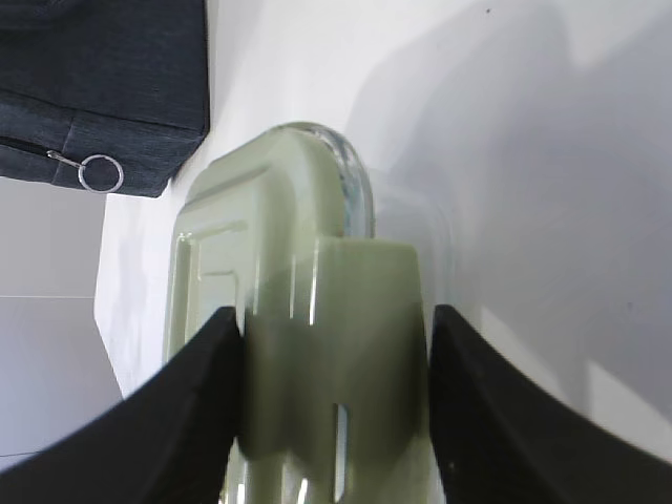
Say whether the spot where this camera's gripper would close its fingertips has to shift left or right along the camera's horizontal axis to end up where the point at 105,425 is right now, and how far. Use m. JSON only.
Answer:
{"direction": "left", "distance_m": 0.031}

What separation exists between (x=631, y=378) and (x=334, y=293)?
0.226 ft

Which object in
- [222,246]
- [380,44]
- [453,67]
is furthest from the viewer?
[380,44]

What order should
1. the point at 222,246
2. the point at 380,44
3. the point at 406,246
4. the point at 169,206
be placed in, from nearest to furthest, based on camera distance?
1. the point at 406,246
2. the point at 222,246
3. the point at 380,44
4. the point at 169,206

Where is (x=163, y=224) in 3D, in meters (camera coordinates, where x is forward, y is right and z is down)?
(0.491, -0.166, -0.008)

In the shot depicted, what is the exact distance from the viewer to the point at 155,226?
0.518 meters

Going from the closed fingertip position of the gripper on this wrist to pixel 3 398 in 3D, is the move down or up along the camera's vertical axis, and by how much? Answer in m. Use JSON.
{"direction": "down", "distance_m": 0.439}

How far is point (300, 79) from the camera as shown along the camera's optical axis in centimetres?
26.7

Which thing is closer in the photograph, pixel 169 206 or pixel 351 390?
pixel 351 390

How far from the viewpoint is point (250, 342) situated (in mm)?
111

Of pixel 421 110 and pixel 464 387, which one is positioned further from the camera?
pixel 421 110

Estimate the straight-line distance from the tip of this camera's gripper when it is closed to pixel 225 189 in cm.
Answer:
5.1

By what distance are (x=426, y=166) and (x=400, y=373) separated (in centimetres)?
9.0

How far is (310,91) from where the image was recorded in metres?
0.256

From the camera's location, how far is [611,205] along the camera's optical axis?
12.0 centimetres

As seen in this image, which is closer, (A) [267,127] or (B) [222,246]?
(B) [222,246]

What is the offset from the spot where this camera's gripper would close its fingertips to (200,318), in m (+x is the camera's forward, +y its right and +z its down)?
(0.030, -0.039, 0.000)

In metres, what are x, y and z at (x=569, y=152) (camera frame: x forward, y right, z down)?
(0.131, 0.058, -0.020)

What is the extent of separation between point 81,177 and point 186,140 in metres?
0.081

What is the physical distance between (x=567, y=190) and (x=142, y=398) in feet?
0.352

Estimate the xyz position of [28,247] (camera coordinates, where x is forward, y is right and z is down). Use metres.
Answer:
(1.322, -0.787, 0.038)

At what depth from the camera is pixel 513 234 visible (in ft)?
0.469

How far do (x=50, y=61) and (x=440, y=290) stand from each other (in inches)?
12.29

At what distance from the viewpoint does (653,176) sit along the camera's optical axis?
0.113 m

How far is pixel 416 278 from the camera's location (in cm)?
10.9

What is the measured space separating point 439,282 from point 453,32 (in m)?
0.083

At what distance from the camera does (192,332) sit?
0.157 metres
